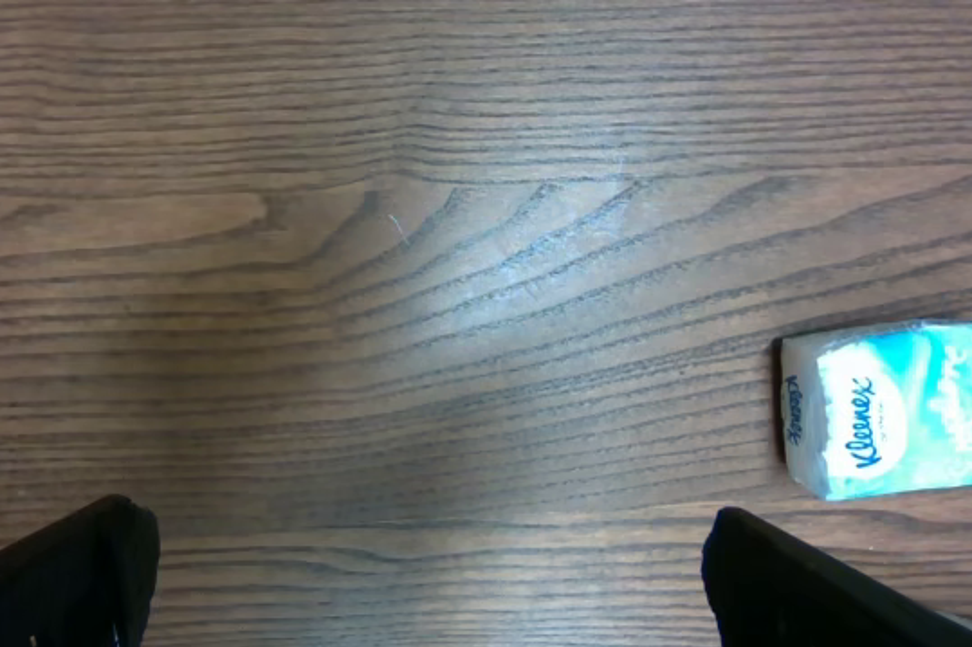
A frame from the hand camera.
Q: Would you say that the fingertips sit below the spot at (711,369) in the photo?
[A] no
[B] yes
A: [B] yes
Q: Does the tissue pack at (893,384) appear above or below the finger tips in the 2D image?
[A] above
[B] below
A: [A] above
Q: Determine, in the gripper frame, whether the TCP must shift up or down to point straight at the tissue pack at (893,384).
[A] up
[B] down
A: [B] down
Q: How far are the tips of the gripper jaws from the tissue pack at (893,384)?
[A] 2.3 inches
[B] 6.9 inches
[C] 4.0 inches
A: [B] 6.9 inches
